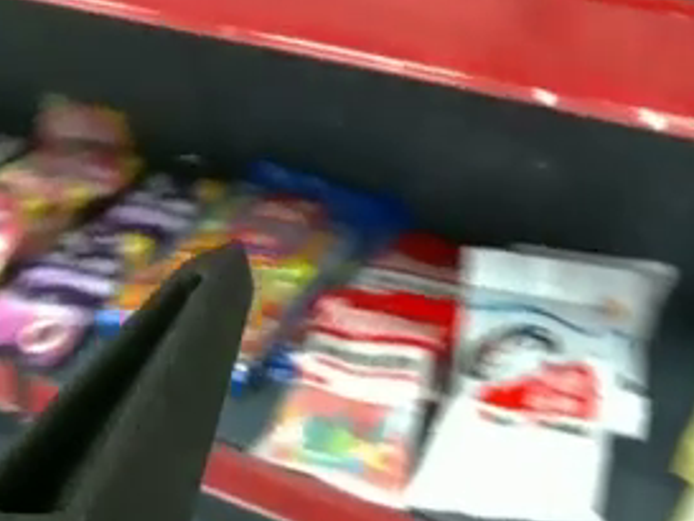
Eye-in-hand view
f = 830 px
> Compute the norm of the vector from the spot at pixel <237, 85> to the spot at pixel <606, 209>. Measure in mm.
371 mm
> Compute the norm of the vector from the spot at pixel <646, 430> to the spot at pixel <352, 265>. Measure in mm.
303 mm
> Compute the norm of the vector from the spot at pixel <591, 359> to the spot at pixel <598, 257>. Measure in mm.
120 mm
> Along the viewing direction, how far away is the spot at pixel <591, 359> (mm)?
612 mm
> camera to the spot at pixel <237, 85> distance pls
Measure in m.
0.839 m
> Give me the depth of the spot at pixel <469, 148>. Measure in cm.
73.8 cm
